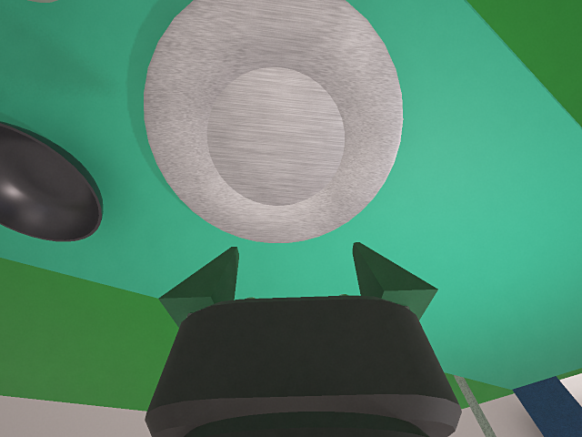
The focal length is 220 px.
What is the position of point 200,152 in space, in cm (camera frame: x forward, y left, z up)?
(25.1, 10.2, 7.5)

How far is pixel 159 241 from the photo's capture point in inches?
13.32

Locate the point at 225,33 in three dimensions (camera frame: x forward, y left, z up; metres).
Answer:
(0.185, 0.054, 0.155)

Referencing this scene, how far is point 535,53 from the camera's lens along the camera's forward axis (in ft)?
2.524

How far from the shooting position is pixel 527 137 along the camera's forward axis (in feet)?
0.836

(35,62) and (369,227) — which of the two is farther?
(369,227)

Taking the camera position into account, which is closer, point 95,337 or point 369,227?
point 369,227

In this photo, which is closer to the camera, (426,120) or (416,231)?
(426,120)

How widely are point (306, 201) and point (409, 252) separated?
204 mm

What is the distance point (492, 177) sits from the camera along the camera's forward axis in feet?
0.934

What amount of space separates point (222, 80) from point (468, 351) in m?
0.829

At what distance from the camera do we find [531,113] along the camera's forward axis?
0.240 meters

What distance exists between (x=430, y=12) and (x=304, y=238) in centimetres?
26.2

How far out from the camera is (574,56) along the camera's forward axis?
778mm

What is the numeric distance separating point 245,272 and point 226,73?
0.956 feet

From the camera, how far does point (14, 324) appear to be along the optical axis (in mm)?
1733

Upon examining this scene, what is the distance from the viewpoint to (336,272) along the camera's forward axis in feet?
1.281

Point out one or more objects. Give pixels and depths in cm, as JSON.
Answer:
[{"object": "bowl", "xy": [45, 188], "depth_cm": 27.7}, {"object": "plate", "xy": [273, 115], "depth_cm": 23.2}]
